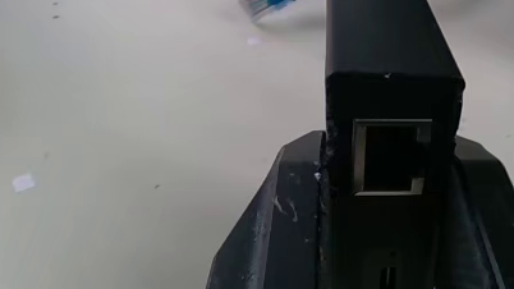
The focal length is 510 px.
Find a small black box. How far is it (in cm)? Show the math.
Position in the image: (395, 85)
Edge pixels: (325, 153), (451, 155)
Span in pixels = sqrt((451 - 325)**2 + (155 - 153)**2) = 126 px
Physical span ~ 1.9 cm
Depth = focal length * physical span / span in pixels = 510 * 1.9 / 126 = 7.7 cm
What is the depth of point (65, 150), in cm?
15.1
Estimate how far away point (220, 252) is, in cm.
6.7
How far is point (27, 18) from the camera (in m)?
0.199
